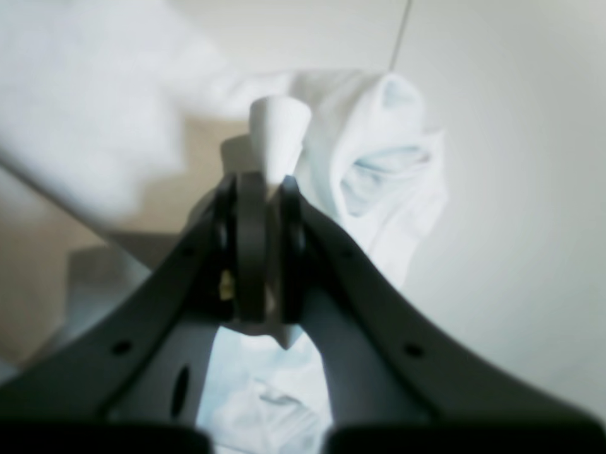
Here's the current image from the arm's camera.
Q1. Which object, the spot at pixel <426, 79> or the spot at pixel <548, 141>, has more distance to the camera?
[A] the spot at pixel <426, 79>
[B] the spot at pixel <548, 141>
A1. B

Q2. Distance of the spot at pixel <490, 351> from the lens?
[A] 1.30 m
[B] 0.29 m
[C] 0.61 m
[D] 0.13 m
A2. B

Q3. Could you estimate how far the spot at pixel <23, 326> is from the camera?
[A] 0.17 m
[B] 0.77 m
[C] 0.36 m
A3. A

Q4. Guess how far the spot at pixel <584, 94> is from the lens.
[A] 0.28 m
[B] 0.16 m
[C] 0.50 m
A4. A

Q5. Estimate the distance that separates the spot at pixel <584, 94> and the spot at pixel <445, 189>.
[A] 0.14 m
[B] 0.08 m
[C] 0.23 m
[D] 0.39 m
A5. A

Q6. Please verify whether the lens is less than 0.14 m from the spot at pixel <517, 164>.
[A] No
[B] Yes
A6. A

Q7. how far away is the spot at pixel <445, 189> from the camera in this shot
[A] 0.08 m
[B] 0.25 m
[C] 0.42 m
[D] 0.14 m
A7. B

